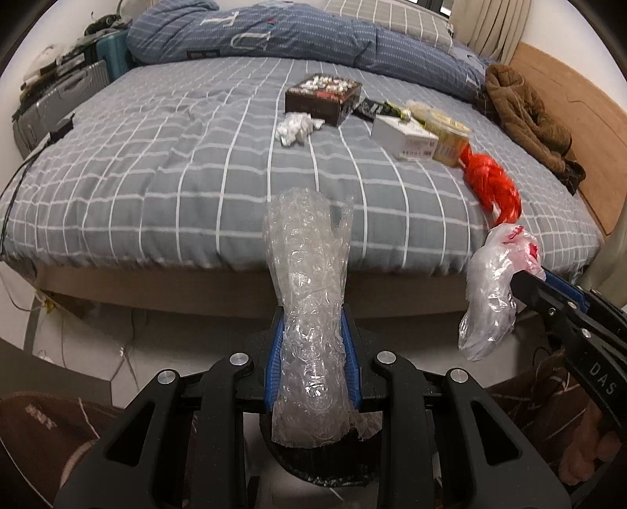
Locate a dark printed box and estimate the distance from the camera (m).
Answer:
(323, 98), 0.293 m

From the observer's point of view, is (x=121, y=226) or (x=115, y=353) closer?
(x=121, y=226)

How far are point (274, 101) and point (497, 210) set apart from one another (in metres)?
0.41

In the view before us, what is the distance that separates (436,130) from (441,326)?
657 millimetres

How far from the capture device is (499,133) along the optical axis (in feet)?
1.99

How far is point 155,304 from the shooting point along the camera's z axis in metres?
0.37

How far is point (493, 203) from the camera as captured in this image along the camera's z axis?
25.2cm

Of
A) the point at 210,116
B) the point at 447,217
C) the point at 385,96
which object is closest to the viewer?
the point at 447,217

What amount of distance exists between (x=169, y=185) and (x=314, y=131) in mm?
208

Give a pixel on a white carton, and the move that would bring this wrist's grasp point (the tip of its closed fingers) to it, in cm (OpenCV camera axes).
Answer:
[404, 139], offset (11.7, -18.2, 13.0)

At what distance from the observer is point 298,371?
87 mm

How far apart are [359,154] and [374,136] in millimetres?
64

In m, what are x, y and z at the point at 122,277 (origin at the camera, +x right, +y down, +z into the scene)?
(-0.287, 0.030, 0.285)

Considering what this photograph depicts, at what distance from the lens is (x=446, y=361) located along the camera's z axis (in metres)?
0.65

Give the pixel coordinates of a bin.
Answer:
[325, 466]

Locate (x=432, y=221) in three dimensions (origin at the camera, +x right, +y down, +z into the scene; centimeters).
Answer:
(13.5, -4.0, 24.3)

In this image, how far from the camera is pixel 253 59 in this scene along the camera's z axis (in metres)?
0.64

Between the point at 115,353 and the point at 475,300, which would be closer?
the point at 475,300

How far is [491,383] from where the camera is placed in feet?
2.00

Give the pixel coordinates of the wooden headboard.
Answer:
(580, 129)

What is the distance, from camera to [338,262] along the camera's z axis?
12.5 centimetres
